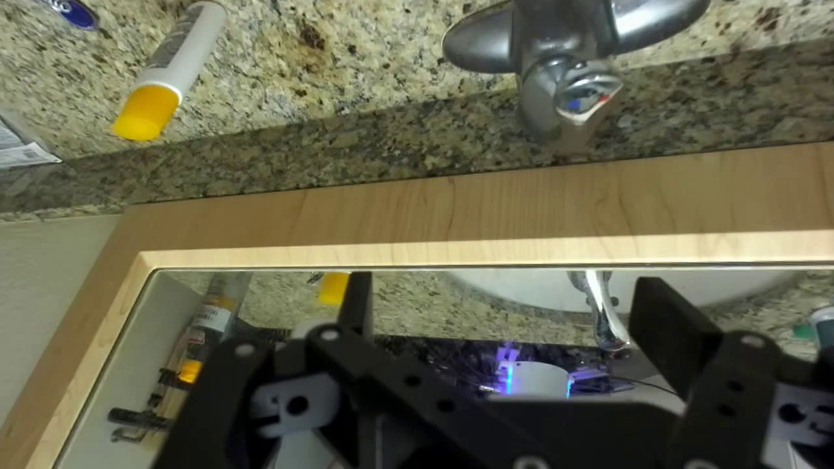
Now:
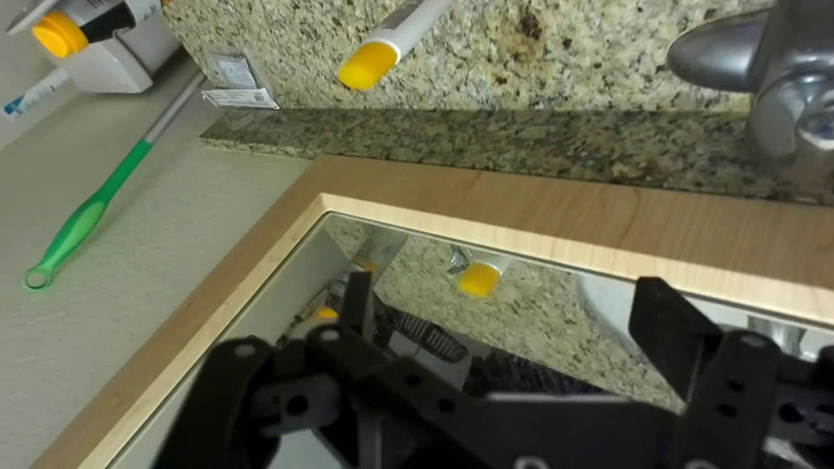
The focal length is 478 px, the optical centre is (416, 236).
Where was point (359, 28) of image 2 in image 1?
[129, 62]
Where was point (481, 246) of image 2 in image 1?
[326, 267]
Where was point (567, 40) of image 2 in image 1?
[351, 47]
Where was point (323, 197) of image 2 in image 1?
[143, 255]
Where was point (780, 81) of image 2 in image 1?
[534, 67]
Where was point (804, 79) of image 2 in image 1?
[550, 63]
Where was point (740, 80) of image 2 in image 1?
[506, 64]
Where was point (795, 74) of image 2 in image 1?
[543, 60]
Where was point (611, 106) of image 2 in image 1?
[410, 100]
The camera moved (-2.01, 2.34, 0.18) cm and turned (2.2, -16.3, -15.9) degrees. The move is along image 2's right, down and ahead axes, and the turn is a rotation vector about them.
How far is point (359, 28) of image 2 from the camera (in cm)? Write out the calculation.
In image 1: (129, 62)
Lens distortion: small
Without the rotation = (129, 62) rotated by (-2.2, 16.3, 15.9) degrees = (339, 53)
Disparity in y = 53 − 28 = 25 px
Pixels from centre = 53 − 236 = -183 px
Depth = (focal length × move down − pixels from centre × move ahead) / disparity = (478 × 2.34 − (-183) × 0.18) / 25 = (1118.52 − (-32.94)) / 25 = 1151.46 / 25 = 46.1 cm
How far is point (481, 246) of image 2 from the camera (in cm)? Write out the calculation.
In image 1: (326, 267)
Lens distortion: small
Without the rotation = (326, 267) rotated by (-2.2, 16.3, 15.9) degrees = (454, 278)
Disparity in y = 278 − 246 = 32 px
Pixels from centre = 278 − 236 = 42 px
Depth = (focal length × move down − pixels from centre × move ahead) / disparity = (478 × 2.34 − 42 × 0.18) / 32 = (1118.52 − 7.56) / 32 = 1110.96 / 32 = 34.7 cm
